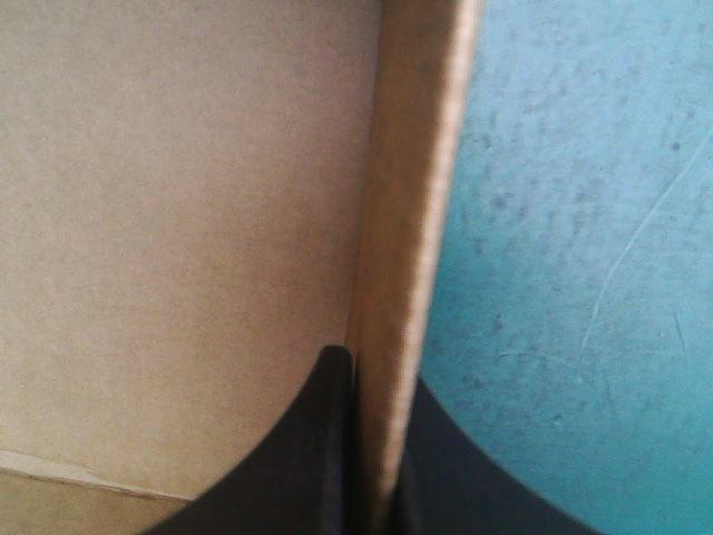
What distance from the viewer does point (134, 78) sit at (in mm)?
164

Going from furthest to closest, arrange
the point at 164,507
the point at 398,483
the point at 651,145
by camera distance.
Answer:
the point at 164,507, the point at 651,145, the point at 398,483

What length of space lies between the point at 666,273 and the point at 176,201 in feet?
0.488

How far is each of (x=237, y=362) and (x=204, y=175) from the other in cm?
6.0

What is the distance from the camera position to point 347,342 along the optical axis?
0.531ft

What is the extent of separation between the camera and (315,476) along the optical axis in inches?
2.82

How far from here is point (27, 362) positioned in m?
0.182

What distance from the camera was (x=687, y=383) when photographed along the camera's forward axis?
171 mm

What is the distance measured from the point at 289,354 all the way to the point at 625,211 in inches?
4.35

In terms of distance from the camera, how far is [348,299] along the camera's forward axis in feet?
0.558

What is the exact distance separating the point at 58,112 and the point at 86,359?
0.078m

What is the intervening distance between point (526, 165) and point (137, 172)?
4.58 inches

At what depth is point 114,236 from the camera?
6.78 inches

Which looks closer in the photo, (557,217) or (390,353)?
(390,353)

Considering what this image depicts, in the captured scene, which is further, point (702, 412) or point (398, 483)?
point (702, 412)

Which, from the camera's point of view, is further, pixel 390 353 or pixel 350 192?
pixel 350 192

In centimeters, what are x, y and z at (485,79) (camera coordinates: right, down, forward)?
(3.7, -4.6, 15.8)

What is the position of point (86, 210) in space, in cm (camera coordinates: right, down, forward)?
(-8.3, -1.0, 17.1)

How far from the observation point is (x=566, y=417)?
176 millimetres

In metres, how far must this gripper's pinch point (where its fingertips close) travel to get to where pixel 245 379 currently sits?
0.067

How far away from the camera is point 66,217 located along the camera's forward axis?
17.2 centimetres

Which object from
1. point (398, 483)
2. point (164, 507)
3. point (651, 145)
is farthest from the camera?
point (164, 507)

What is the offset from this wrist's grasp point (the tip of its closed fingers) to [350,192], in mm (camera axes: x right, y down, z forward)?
(-3, -47, 42)

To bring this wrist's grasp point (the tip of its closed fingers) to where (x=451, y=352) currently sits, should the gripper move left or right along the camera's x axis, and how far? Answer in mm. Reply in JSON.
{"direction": "right", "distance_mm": 29}

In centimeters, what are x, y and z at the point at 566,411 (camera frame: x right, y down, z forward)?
(6.7, 5.4, 17.5)

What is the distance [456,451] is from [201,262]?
114 millimetres

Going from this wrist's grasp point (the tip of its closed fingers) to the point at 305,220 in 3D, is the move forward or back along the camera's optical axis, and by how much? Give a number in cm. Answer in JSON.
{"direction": "forward", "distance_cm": 4.5}
